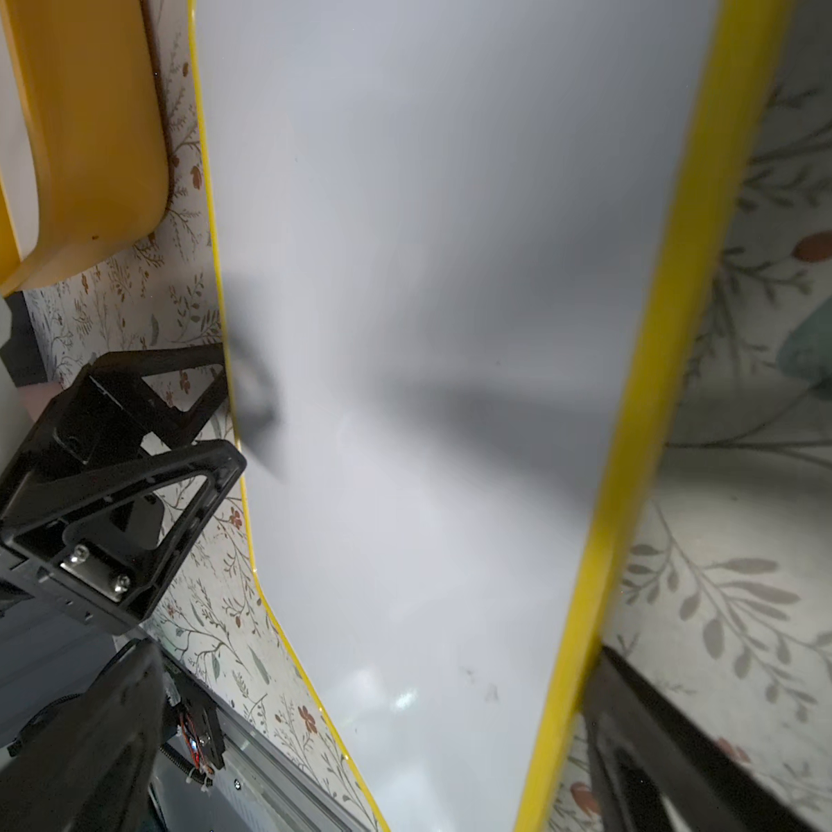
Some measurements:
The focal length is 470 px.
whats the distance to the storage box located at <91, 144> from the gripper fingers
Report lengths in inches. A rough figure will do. 10 inches
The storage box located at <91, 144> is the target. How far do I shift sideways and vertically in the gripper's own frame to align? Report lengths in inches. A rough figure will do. 5 inches left, then 4 inches up
